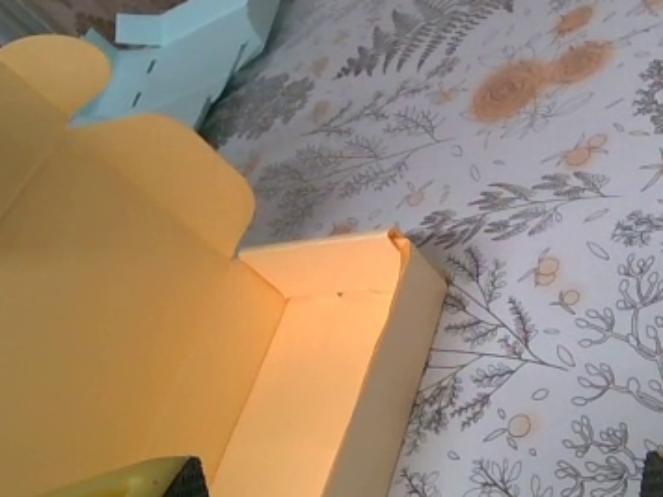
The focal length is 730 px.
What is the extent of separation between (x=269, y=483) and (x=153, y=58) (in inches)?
22.03

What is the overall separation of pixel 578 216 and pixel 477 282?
5.2 centimetres

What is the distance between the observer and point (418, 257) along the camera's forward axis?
30.3 centimetres

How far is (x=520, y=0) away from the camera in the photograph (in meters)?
0.428

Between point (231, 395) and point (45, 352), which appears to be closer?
point (45, 352)

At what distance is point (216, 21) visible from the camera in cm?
72.2

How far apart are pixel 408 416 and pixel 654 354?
101 millimetres

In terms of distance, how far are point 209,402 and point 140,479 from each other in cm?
26.5

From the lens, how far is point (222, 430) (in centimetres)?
35.1

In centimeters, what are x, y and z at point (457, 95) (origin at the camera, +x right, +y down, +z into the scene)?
(7.2, -8.8, 40.9)

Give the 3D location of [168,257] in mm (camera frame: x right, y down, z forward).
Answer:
(-71, 4, 333)

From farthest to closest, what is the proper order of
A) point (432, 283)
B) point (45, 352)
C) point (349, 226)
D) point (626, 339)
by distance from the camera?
1. point (349, 226)
2. point (432, 283)
3. point (45, 352)
4. point (626, 339)

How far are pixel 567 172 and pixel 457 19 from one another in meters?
0.182

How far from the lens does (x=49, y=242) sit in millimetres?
293

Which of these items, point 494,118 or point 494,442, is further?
point 494,118

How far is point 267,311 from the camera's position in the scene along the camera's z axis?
37.5 centimetres

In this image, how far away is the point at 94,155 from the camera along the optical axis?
0.306 meters

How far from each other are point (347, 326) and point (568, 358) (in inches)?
4.62

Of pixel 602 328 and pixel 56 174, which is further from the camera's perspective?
pixel 56 174

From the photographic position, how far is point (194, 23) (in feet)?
2.440

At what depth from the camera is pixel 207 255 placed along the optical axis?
348 mm

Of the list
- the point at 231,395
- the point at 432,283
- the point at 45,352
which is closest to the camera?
the point at 45,352

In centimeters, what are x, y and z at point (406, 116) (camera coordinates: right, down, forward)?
(4.5, -7.9, 42.8)
